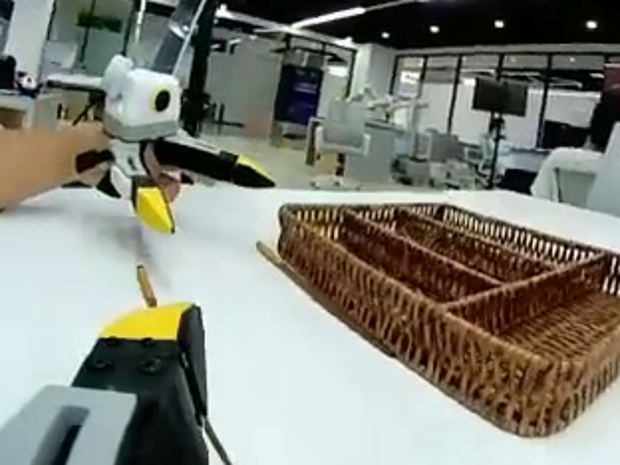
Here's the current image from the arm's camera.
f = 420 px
[INFO] distance camera to the spot at (571,414): 193 millimetres
[INFO] the spot at (146,322) observed depth: 107 millimetres
[INFO] distant one of the spot at (161,96), the spot at (386,334): The spot at (161,96)
[INFO] the spot at (322,336) or the spot at (446,390) farther away: The spot at (322,336)
[INFO] distance camera to the spot at (136,253): 408 millimetres
[INFO] measured distance the spot at (322,336) to the spot at (446,390): 105 millimetres
